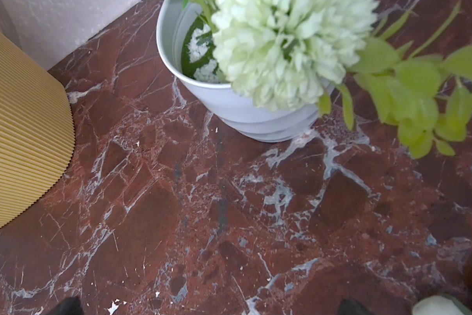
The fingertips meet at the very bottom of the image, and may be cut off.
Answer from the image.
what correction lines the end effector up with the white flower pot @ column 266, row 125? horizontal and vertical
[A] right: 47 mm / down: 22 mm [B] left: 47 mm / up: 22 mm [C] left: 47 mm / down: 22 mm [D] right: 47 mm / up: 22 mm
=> D
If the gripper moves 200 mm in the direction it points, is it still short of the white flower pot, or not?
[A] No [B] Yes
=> A
